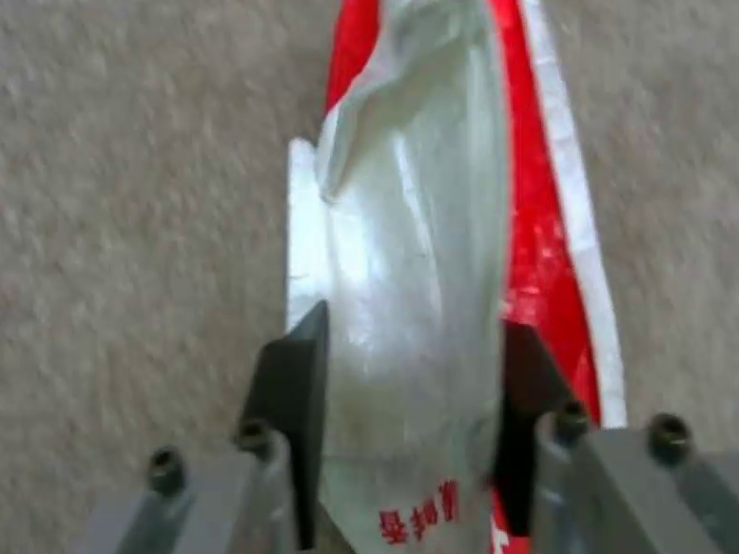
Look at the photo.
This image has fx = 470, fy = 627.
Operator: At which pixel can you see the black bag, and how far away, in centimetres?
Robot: I'd need a view that shows the black bag, and this one doesn't.
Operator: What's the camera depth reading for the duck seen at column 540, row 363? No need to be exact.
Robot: I can't tell, because I don't see any duck.
